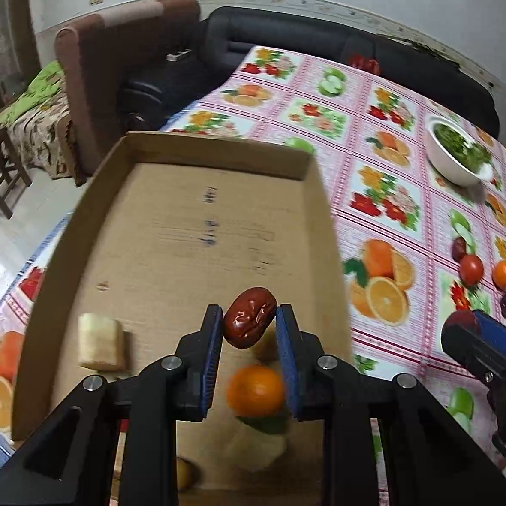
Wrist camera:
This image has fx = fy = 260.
> How wide is the wrinkled dark-red dried jujube at (x=250, y=317), so I know how far to open the claw in millimetres?
20 mm
> Measure longest side of the wrinkled dark-red dried jujube at (x=250, y=317). Use millimetres.
31 mm
> If I drew a straight line from the green leaf at (x=264, y=424) to the shallow brown cardboard tray at (x=215, y=152), how long would it be in millimetres?
243 mm
> Check which of the wrinkled dark-red dried jujube at (x=250, y=317) and the shallow brown cardboard tray at (x=215, y=152) is farther from the camera.
The shallow brown cardboard tray
